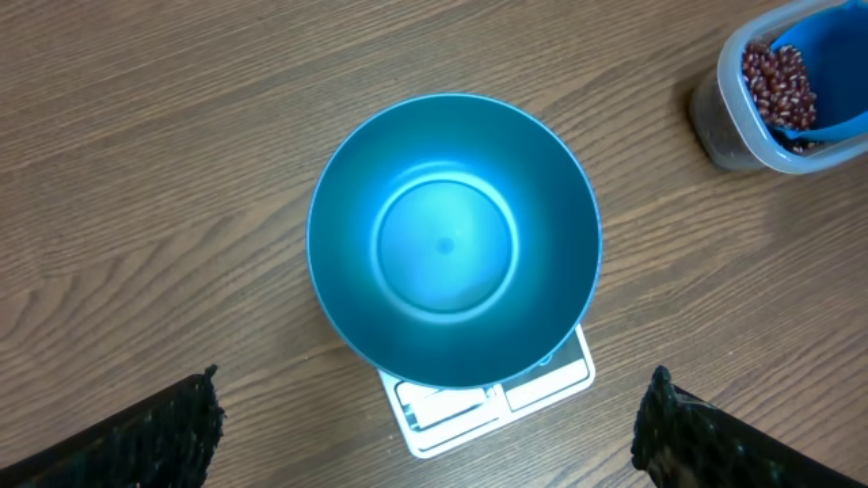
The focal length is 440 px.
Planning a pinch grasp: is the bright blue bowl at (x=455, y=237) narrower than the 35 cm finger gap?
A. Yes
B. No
A

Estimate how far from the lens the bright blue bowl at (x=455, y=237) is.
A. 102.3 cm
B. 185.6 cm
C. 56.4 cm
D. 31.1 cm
D

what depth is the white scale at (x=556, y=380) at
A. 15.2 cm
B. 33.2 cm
B

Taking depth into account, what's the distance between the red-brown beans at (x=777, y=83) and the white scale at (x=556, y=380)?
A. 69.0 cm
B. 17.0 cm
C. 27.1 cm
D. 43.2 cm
C

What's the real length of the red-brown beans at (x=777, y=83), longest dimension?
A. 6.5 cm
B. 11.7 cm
A

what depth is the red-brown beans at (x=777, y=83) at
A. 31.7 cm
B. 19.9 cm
A

